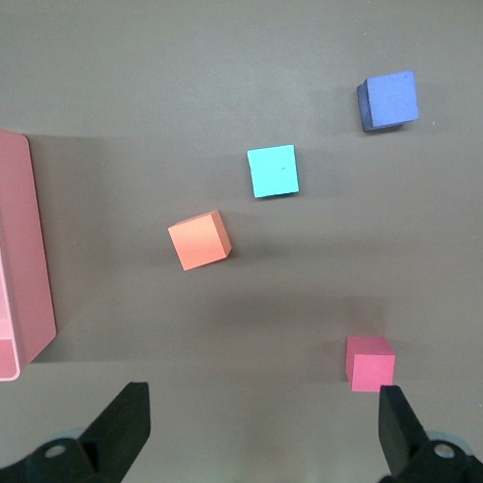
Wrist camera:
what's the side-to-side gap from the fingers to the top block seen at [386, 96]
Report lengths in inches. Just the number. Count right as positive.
5.0
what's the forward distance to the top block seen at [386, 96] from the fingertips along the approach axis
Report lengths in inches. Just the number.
13.1
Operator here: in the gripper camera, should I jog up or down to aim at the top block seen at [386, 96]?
up
